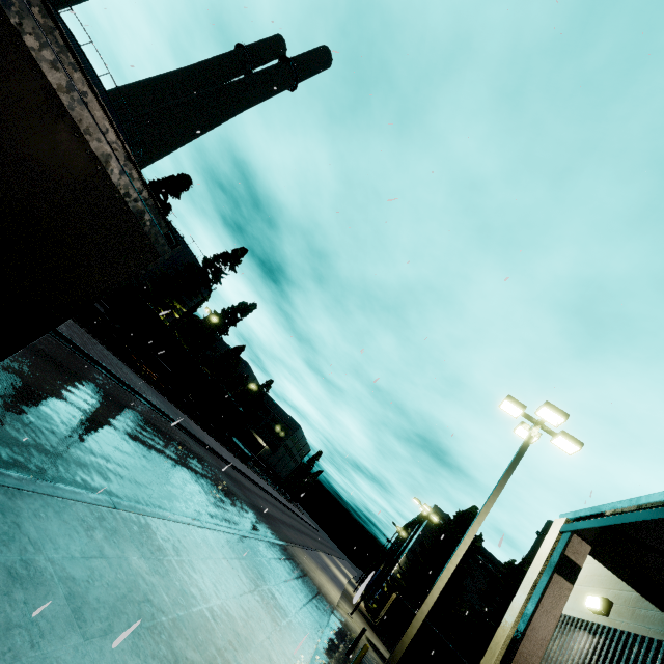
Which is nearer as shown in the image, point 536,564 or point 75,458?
point 75,458

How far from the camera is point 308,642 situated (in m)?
11.3

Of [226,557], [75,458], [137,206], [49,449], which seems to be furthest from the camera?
[226,557]

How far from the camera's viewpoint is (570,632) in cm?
658

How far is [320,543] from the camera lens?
6856 centimetres

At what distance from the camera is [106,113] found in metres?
2.34

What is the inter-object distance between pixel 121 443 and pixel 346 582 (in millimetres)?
44142

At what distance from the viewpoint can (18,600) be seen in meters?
3.74

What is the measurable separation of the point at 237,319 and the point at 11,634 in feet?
165

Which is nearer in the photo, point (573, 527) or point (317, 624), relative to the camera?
point (573, 527)

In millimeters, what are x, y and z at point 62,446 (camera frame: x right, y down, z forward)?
(-6513, 2773, 8031)

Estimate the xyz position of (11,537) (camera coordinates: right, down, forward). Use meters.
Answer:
(-4.16, 2.68, 4.32)

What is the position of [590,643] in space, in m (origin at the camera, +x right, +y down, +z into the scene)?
(4.62, 5.56, 5.93)

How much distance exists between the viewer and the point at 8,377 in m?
8.45

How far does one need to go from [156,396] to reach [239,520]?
13340 mm

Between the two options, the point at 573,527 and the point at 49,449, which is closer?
the point at 573,527

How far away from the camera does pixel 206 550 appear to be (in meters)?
9.92

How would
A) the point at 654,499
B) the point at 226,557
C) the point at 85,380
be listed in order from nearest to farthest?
the point at 654,499 → the point at 226,557 → the point at 85,380

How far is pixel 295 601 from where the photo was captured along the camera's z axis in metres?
14.1

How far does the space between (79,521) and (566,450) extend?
12.8m

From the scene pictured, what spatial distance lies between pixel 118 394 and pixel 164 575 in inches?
527

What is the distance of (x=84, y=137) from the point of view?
7.59ft

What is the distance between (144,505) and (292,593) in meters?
9.26
